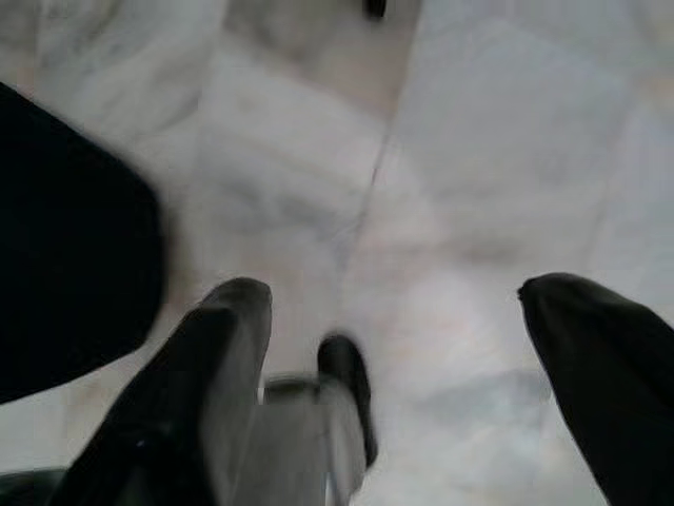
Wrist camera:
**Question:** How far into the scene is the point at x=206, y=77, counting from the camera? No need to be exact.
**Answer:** 64 cm

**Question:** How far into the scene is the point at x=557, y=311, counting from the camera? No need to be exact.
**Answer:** 9 cm

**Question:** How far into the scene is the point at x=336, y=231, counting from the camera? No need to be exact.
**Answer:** 63 cm

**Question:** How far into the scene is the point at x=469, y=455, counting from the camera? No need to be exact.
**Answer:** 61 cm

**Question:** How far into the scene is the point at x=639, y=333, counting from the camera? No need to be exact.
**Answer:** 7 cm

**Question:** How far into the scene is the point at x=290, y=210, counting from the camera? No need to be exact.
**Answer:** 63 cm

